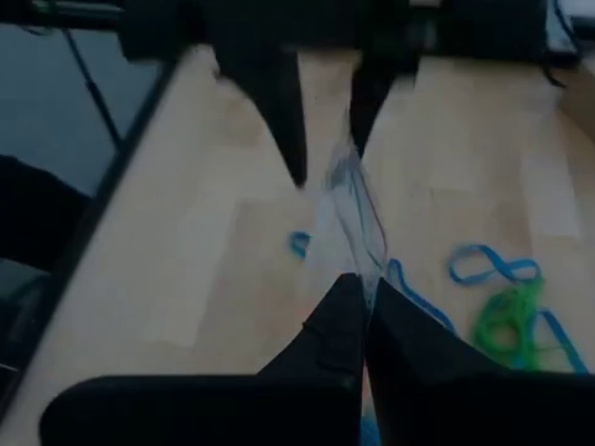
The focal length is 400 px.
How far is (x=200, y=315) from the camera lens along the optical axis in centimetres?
31.7

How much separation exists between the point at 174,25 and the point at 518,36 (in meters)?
0.146

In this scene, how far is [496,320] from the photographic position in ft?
0.961

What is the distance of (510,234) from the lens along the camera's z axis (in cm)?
33.5

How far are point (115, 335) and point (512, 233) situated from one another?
1.093 feet

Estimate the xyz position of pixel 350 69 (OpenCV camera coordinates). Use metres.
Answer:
(0.061, -0.175, 0.459)

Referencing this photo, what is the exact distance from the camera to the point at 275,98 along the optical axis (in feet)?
0.655

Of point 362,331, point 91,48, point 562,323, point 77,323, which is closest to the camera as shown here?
point 362,331

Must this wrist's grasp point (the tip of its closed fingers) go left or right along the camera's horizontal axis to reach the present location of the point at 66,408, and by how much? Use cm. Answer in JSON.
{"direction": "left", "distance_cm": 3.7}

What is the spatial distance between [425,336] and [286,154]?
0.167 meters

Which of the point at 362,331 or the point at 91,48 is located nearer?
the point at 362,331

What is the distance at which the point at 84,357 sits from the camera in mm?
306

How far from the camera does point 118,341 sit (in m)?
0.311

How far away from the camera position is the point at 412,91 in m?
0.435

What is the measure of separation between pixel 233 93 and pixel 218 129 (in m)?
0.055

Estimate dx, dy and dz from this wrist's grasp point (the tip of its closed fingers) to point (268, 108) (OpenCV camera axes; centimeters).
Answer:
(-3.1, -7.6, 9.5)

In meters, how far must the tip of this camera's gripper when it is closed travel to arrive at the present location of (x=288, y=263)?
0.230

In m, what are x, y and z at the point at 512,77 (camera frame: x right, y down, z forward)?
(0.241, -0.163, 0.437)

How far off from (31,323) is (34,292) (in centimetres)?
2.4

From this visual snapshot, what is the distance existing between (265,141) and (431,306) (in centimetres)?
22.4

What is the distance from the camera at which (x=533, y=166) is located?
371 millimetres

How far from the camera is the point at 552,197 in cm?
35.2

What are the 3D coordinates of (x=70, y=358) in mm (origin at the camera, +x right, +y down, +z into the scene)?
(-169, 101, 307)

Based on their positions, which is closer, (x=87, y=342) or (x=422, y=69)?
(x=87, y=342)

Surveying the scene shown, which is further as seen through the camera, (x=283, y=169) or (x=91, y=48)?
(x=91, y=48)

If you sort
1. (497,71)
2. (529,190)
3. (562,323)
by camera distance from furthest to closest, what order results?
(497,71) → (529,190) → (562,323)

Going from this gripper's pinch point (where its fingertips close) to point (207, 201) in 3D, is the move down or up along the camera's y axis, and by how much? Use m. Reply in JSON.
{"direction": "up", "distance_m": 0.039}
